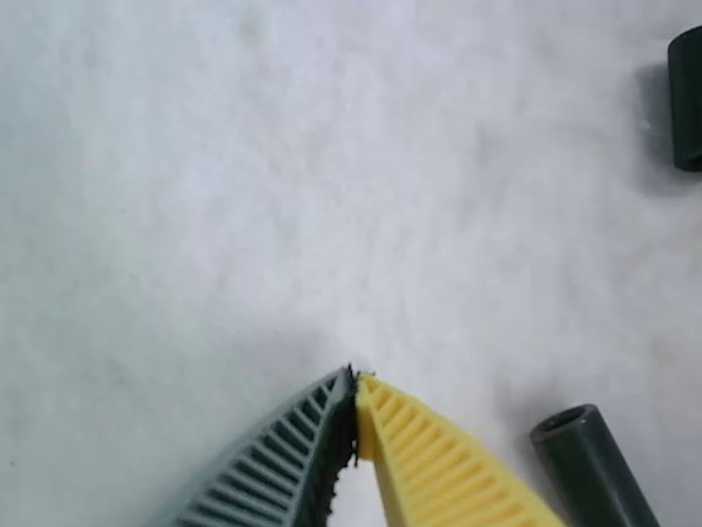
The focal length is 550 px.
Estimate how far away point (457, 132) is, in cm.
15.4
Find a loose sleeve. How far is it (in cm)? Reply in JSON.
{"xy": [595, 485], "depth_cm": 12.8}
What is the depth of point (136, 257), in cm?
14.5
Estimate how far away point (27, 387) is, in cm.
13.9
